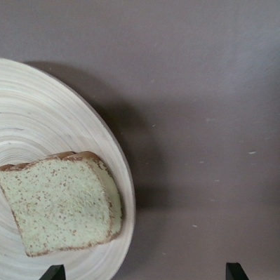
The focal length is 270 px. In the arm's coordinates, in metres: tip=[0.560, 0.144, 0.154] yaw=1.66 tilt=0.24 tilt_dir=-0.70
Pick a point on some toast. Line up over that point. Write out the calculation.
Toast: pixel (60, 204)
Going straight down, the gripper lands at: (177, 181)
Offset right in the image ≈ -0.128 m
Offset up in the image ≈ -0.020 m
Image right, in the arm's axes = (cos(yaw), sin(yaw)) = (cos(1.66), sin(1.66)) = (-0.089, 0.996)
Image up, in the arm's axes = (-sin(yaw), cos(yaw)) = (-0.996, -0.089)
Move = offset right · image right + offset up · image up = -0.128 · (-0.089, 0.996) + (-0.020) · (-0.996, -0.089) = (0.031, -0.126) m
Target = tip + move = (0.560, 0.144) + (0.031, -0.126) = (0.591, 0.018) m
Distance to move = √(0.031² + (-0.126)²) = 0.130 m
Lined up before the move (within 0.02 m)? 0.130 ≥ 0.02, so no
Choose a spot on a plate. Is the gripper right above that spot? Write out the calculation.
Plate: pixel (1, 119)
Going straight down, the gripper lands at: (177, 181)
Offset right in the image ≈ -0.197 m
Offset up in the image ≈ 0.073 m
Image right, in the arm's axes = (cos(yaw), sin(yaw)) = (cos(1.66), sin(1.66)) = (-0.089, 0.996)
Image up, in the arm's axes = (-sin(yaw), cos(yaw)) = (-0.996, -0.089)
Move = offset right · image right + offset up · image up = -0.197 · (-0.089, 0.996) + 0.073 · (-0.996, -0.089) = (-0.055, -0.203) m
Target = tip + move = (0.560, 0.144) + (-0.055, -0.203) = (0.505, -0.059) m
Distance to move = √((-0.055)² + (-0.203)²) = 0.210 m
Lined up (within 0.02 m)? 0.210 ≥ 0.02, so no
